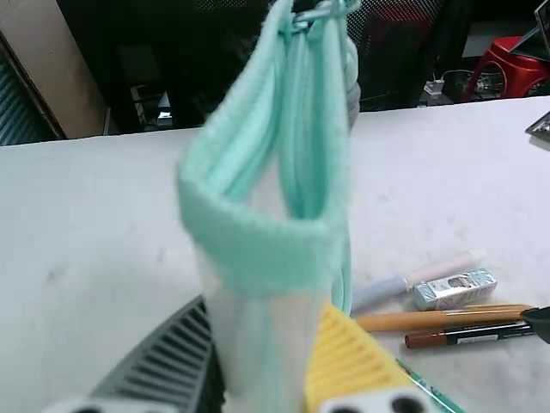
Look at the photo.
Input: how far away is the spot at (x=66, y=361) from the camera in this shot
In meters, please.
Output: 0.253 m
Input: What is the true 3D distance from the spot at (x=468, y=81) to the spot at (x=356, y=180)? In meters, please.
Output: 1.732 m
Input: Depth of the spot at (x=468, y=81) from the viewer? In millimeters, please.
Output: 1815 mm
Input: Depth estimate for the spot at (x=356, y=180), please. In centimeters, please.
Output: 39.3 cm
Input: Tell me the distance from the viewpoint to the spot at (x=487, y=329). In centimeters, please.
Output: 25.9 cm
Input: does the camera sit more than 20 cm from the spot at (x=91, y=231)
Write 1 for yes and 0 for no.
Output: 1
